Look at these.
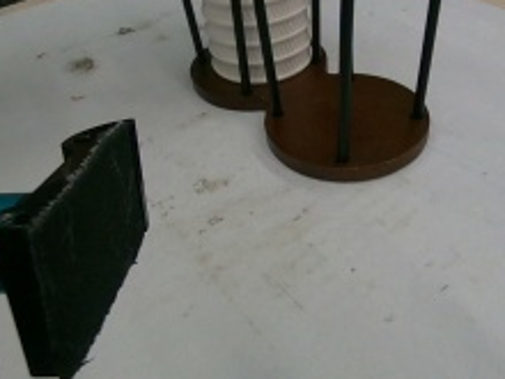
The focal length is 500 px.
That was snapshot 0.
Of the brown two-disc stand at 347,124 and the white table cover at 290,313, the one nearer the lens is the white table cover.
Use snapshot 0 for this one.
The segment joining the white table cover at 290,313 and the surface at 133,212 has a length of 14.6cm.
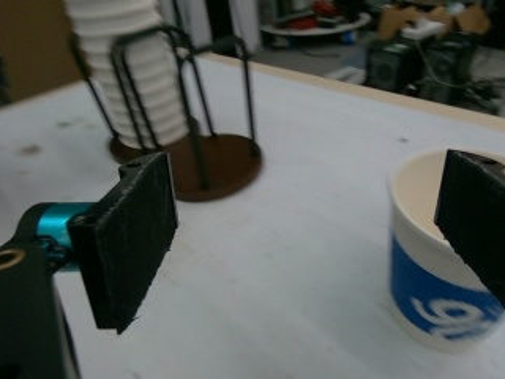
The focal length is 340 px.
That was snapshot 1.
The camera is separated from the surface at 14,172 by 40.0cm.
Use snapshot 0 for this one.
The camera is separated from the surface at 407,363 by 20.8cm.
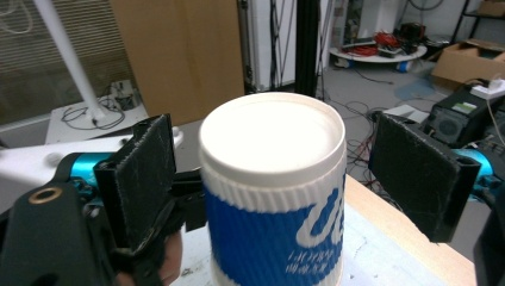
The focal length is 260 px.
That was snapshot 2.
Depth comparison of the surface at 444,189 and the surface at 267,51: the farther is the surface at 267,51.
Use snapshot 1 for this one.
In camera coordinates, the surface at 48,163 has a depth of 40.8cm.
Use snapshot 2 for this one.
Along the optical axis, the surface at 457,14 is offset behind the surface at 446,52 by 46.9cm.
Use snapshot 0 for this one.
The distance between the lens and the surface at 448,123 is 32.3cm.
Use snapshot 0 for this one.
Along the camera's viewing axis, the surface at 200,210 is 29.2cm out.
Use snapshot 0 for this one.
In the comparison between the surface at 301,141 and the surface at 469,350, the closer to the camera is the surface at 469,350.
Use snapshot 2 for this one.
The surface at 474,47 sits 205.7cm from the camera.
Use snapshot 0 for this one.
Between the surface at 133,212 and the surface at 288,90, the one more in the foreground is the surface at 133,212.
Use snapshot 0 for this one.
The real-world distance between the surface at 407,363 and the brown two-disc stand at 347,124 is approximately 12.7cm.
